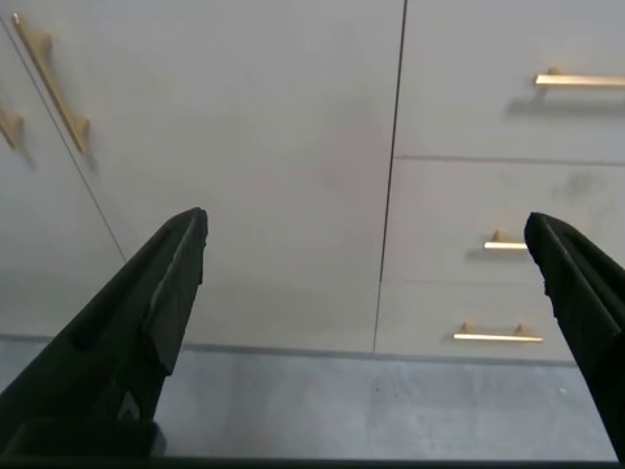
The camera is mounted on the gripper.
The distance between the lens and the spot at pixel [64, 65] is 0.440 metres.
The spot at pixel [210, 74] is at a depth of 0.428 metres.
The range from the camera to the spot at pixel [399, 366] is 0.819 metres.
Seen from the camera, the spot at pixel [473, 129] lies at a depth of 0.439 metres.
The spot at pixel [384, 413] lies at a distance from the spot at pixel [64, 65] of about 0.705 metres.
